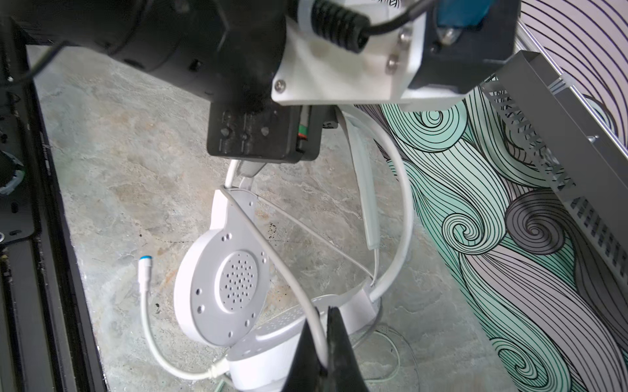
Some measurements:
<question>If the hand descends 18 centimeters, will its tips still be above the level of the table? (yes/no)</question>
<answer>Yes</answer>
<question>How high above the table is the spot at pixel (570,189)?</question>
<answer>Measured up from the table, the spot at pixel (570,189) is at 34.7 centimeters.</answer>
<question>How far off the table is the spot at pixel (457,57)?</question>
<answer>The spot at pixel (457,57) is 42.5 centimeters above the table.</answer>
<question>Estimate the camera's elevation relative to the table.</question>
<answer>The lens's height over the table is 45.2 centimeters.</answer>
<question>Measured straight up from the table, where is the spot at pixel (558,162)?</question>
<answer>Measured up from the table, the spot at pixel (558,162) is at 35.3 centimeters.</answer>
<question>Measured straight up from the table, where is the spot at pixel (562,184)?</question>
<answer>Measured up from the table, the spot at pixel (562,184) is at 34.4 centimeters.</answer>
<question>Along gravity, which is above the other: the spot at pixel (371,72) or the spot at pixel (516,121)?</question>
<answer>Of the spot at pixel (371,72) and the spot at pixel (516,121), the spot at pixel (371,72) is higher.</answer>
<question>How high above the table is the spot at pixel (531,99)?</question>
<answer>Measured up from the table, the spot at pixel (531,99) is at 37.1 centimeters.</answer>
